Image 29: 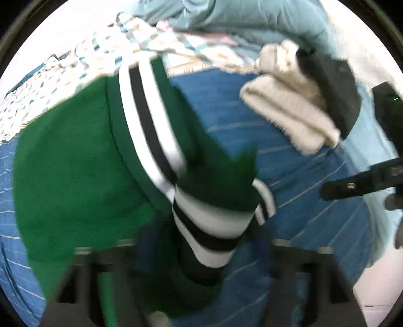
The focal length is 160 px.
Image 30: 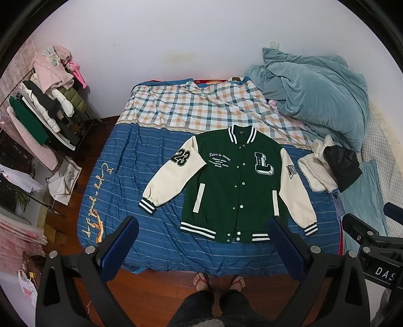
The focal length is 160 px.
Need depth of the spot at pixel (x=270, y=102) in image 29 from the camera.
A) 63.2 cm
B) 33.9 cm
B)
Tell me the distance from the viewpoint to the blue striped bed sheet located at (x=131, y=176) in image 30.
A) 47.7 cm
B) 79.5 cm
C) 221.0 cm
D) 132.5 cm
B)
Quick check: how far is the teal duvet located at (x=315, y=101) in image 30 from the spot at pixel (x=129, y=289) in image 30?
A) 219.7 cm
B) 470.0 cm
A)
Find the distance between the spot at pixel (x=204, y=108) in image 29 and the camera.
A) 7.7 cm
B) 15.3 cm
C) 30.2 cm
C)
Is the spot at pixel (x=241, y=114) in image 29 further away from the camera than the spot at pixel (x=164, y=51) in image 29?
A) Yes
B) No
B)
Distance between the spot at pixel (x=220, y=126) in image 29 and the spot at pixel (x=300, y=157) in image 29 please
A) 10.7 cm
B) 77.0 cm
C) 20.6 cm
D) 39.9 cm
C)
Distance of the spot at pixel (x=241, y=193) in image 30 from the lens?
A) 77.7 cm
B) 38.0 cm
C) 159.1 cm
A)
